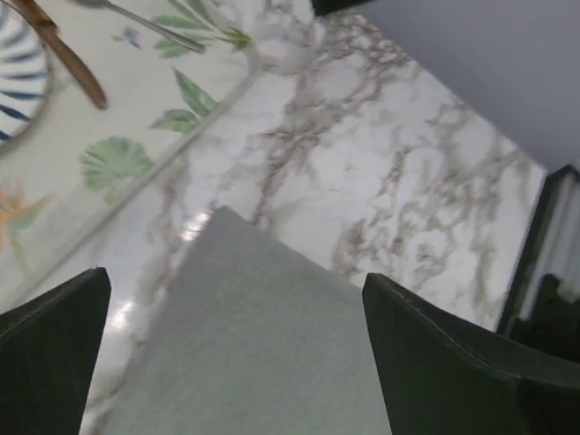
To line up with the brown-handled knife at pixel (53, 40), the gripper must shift left.
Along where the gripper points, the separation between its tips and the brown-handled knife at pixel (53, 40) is 366 mm.
